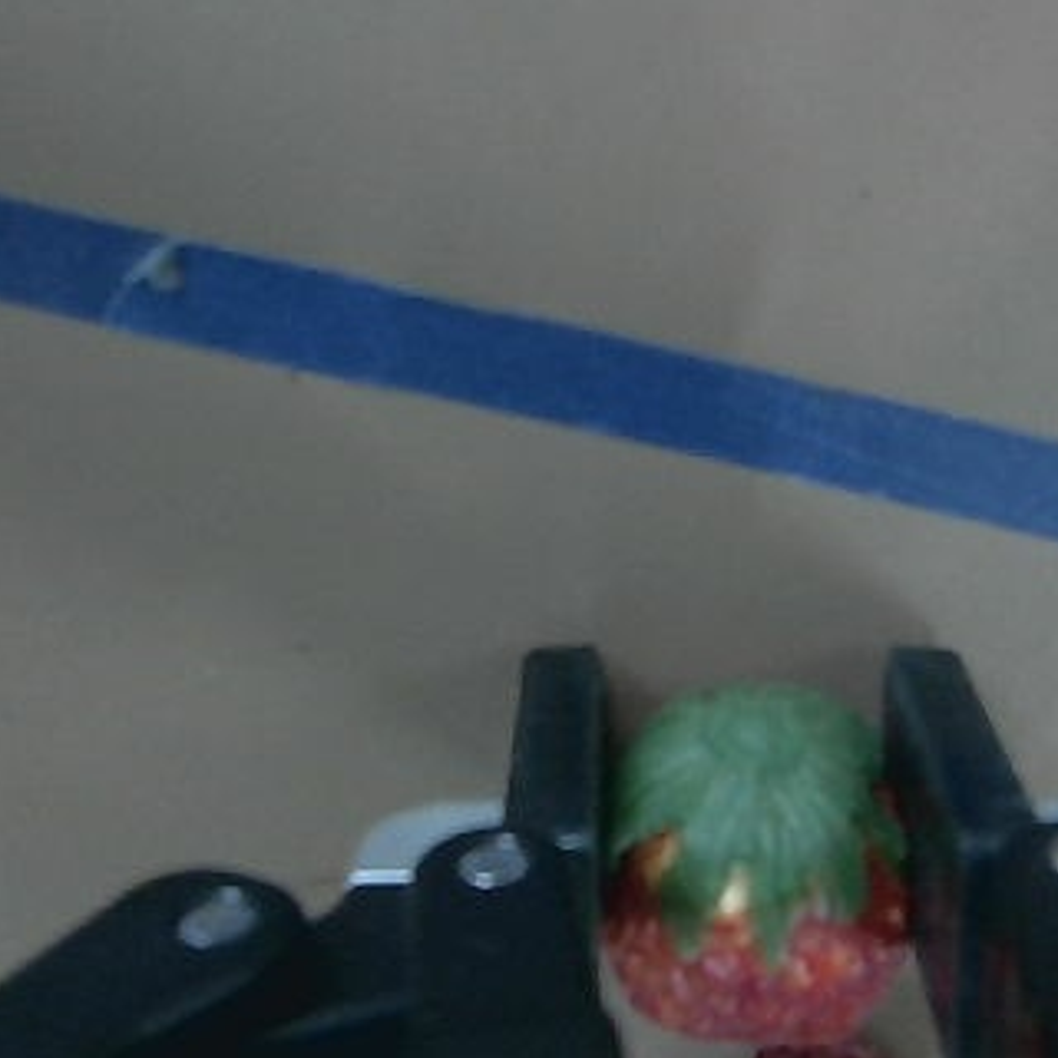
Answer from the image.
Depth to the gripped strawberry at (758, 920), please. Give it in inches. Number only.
5.1
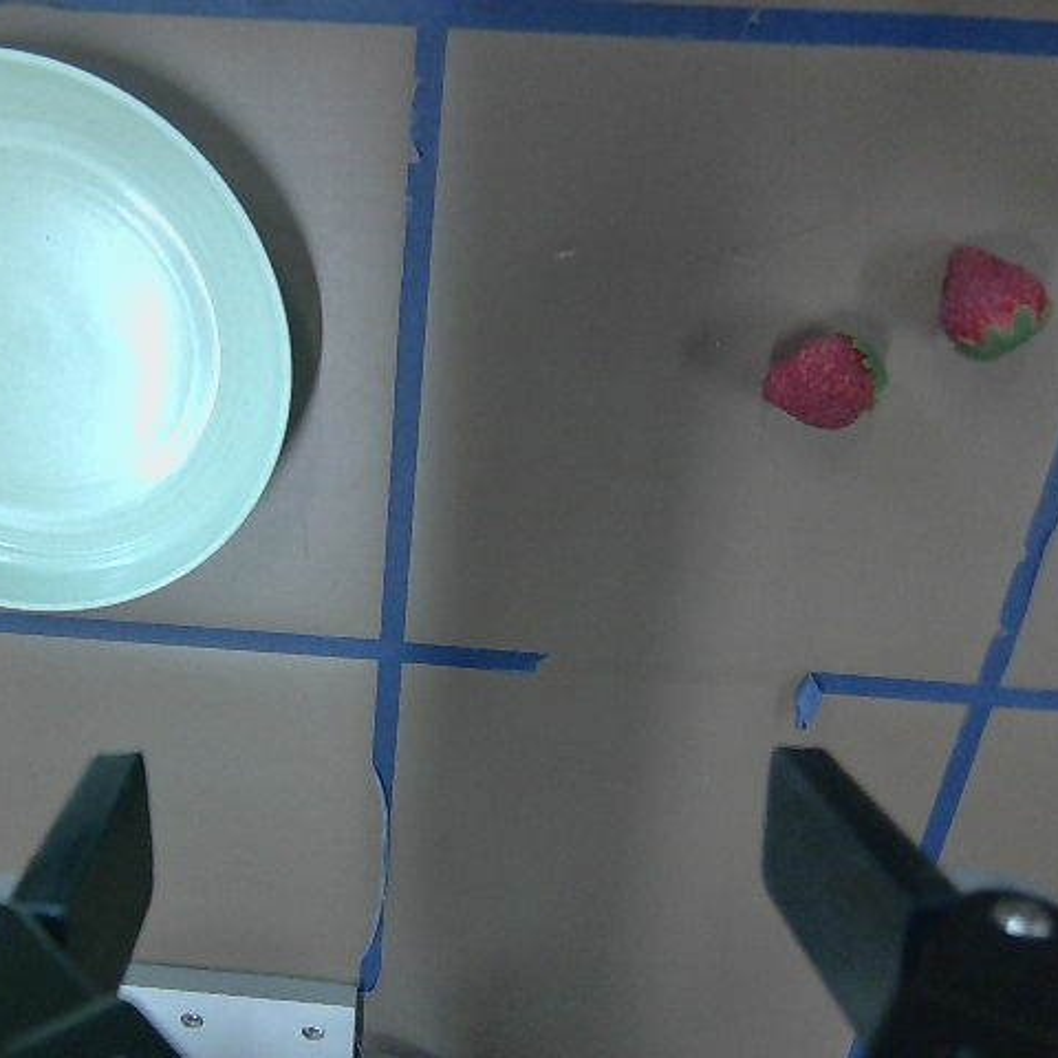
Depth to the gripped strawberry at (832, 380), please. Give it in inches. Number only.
13.2
